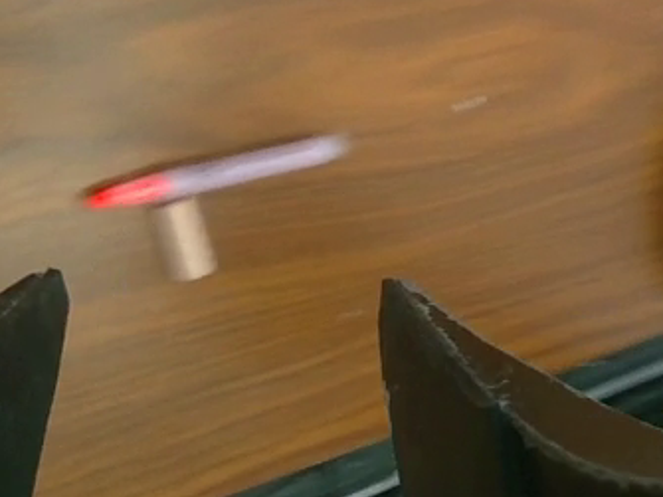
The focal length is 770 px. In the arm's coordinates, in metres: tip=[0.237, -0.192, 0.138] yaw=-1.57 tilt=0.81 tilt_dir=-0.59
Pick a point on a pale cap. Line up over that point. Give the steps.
Pale cap: pixel (183, 242)
Going straight down, the gripper lands at: (34, 172)
Offset right in the image: about 0.051 m
Offset up in the image: about -0.030 m
Image right, in the arm's axes = (cos(yaw), sin(yaw)) = (cos(-1.57), sin(-1.57)) = (0.001, -1.000)
Image up, in the arm's axes = (-sin(yaw), cos(yaw)) = (1.000, 0.001)
Move = offset right * image right + offset up * image up = 0.051 * (0.001, -1.000) + (-0.030) * (1.000, 0.001) = (-0.030, -0.051) m
New position = tip + move = (0.237, -0.192) + (-0.030, -0.051) = (0.207, -0.243) m
Distance to move = sqrt((-0.030)^2 + (-0.051)^2) = 0.059 m
Lined up to begin with (within 0.02 m)? 0.059 >= 0.02, so no
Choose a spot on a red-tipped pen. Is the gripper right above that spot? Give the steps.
Red-tipped pen: pixel (220, 171)
Going straight down, the gripper lands at: (34, 172)
Offset right in the image: about 0.066 m
Offset up in the image: about -0.005 m
Image right, in the arm's axes = (cos(yaw), sin(yaw)) = (cos(-1.57), sin(-1.57)) = (0.001, -1.000)
Image up, in the arm's axes = (-sin(yaw), cos(yaw)) = (1.000, 0.001)
Move = offset right * image right + offset up * image up = 0.066 * (0.001, -1.000) + (-0.005) * (1.000, 0.001) = (-0.005, -0.066) m
New position = tip + move = (0.237, -0.192) + (-0.005, -0.066) = (0.232, -0.258) m
Distance to move = sqrt((-0.005)^2 + (-0.066)^2) = 0.066 m
Lined up (within 0.02 m)? 0.066 >= 0.02, so no
